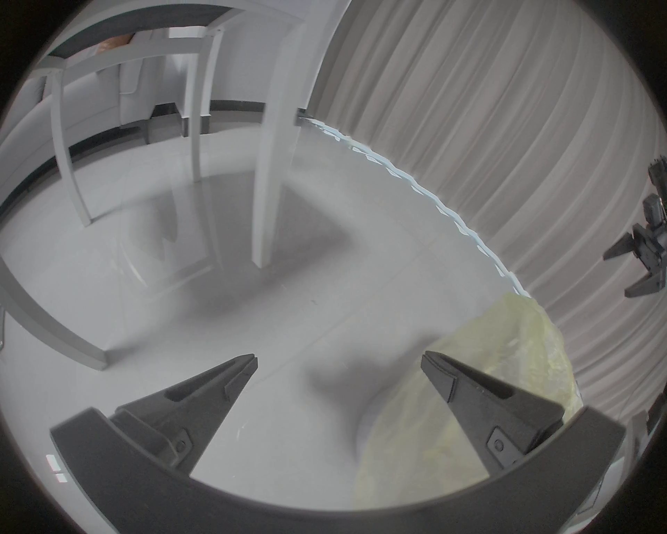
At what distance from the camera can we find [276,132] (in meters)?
0.160

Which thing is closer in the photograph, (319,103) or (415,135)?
(415,135)

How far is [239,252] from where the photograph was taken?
0.334 metres

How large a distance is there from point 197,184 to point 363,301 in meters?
0.549

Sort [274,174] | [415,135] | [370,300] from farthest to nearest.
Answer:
[415,135]
[370,300]
[274,174]

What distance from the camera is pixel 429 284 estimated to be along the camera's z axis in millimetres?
488

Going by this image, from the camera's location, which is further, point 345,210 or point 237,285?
point 345,210

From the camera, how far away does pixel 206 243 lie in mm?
316

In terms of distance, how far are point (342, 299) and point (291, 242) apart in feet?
0.561

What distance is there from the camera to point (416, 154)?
1073mm

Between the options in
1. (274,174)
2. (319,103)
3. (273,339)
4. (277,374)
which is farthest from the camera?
(319,103)

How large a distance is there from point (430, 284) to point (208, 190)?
0.686 meters

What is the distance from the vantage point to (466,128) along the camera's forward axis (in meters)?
0.765

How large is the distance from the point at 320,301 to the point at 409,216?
62.6cm

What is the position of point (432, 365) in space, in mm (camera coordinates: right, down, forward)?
(48, 47, 74)

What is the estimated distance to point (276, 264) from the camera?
34.9cm

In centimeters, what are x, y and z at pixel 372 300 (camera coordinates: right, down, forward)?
(8.3, 6.8, 37.8)

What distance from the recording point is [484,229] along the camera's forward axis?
94.0cm

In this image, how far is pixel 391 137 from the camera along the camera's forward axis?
3.686 feet

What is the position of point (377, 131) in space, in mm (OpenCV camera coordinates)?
(341, -1071, 1174)

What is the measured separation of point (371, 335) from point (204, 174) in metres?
0.647

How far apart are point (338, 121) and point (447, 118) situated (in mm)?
910
